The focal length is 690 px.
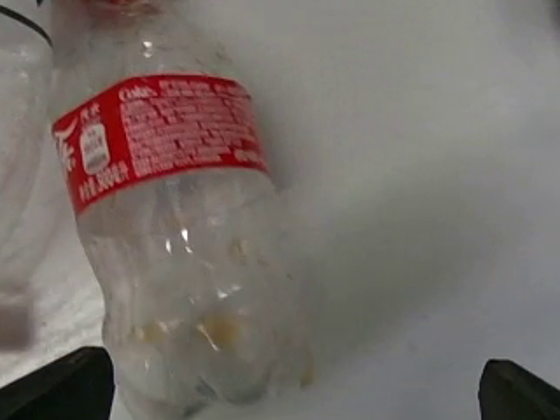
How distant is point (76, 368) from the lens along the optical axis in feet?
0.430

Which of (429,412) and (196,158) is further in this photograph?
(429,412)

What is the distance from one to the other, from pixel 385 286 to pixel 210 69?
0.327 ft

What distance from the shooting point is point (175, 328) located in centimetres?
18.6

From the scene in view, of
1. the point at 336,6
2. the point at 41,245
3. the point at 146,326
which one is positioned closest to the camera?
the point at 146,326

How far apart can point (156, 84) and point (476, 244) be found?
5.12 inches

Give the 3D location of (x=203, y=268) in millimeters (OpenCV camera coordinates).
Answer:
(-21, 16, 189)

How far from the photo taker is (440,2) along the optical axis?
0.265 m

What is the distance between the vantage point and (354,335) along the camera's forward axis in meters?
0.245

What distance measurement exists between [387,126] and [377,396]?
99 millimetres

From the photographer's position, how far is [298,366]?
20.3 centimetres

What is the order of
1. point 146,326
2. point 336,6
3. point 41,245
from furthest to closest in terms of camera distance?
point 336,6 > point 41,245 > point 146,326

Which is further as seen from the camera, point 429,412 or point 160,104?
point 429,412

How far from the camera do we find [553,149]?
0.261 m

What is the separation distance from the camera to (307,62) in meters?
0.258

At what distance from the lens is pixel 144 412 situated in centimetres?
19.8

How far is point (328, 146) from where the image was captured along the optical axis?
25.4 cm

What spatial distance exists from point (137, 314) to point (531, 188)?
0.155 metres

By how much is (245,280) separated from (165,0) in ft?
0.360

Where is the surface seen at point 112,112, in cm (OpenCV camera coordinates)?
(-4.6, -2.6, 19.6)

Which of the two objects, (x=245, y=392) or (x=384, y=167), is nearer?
(x=245, y=392)

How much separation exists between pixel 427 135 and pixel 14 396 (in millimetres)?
185

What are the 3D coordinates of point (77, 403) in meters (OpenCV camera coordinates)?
(-0.038, 0.037, 0.130)
